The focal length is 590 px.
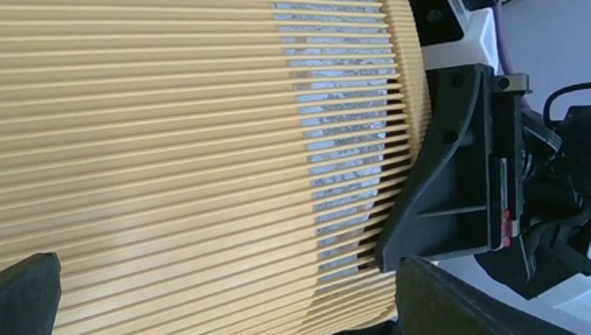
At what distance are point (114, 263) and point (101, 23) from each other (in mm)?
81

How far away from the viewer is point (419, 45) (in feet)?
1.068

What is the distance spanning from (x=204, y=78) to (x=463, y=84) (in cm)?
15.7

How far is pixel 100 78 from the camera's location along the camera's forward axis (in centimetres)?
19.1

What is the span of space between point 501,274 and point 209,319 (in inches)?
10.88

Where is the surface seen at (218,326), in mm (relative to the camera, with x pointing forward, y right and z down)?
(226, -31, 62)

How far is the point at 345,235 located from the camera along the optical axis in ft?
0.897

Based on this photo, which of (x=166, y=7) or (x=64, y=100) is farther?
(x=166, y=7)

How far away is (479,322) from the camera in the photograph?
0.101 m

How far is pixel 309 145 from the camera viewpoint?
256 mm

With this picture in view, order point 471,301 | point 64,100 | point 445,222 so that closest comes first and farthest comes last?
point 471,301 → point 64,100 → point 445,222

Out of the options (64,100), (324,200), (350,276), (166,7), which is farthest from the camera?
(350,276)

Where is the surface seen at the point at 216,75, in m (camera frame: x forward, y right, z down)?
(0.225, -0.031, -0.035)

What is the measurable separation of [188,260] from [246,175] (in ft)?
0.136

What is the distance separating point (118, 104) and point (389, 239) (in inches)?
5.83

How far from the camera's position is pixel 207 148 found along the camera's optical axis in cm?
21.7

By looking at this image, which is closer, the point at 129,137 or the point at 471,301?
the point at 471,301

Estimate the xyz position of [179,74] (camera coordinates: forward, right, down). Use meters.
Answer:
(0.214, -0.043, -0.034)

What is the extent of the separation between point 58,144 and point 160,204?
1.63 inches

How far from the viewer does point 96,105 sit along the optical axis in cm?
18.9

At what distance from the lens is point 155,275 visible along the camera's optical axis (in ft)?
0.658

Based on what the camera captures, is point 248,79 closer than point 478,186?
Yes

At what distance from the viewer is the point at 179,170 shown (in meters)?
0.208
